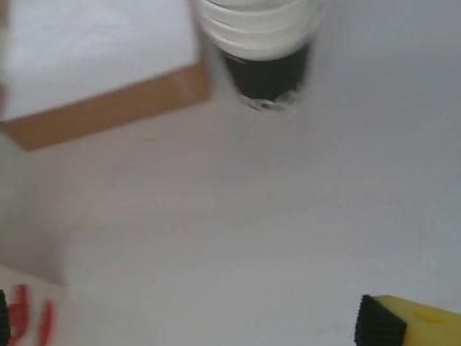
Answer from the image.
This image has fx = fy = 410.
[request] What advance is still needed to bring the fingertips level with the napkin box at column 100, row 41? In centimeters, please. Number only.
[reply] 36.3
